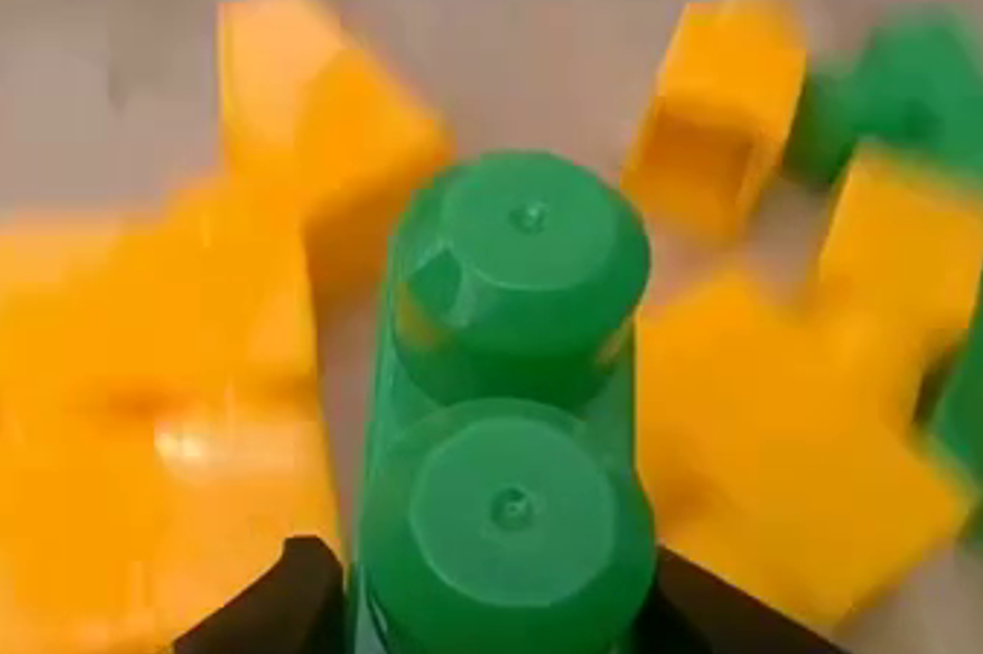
- If the arm is centered on the smaller yellow block @ (x=900, y=263) and needs to be centered on the green block @ (x=507, y=545), does it move right or left in the camera view?
- left
- Adding atmospheric haze in post, where far objects fade toward gray, which of the green block @ (x=507, y=545) or the smaller yellow block @ (x=900, y=263) would fade more toward gray?
- the smaller yellow block
- With y measured upward from the image's bottom edge, is the y of the green block @ (x=507, y=545) greater than the y of the smaller yellow block @ (x=900, y=263)?
- no
- If the photo is rotated 90 degrees clockwise, which ends up farther right: the smaller yellow block @ (x=900, y=263) or the green block @ (x=507, y=545)?
- the smaller yellow block
- With pixel x increasing to the right, is the smaller yellow block @ (x=900, y=263)'s x-coordinate minus the image centre's x negative or positive?
- positive
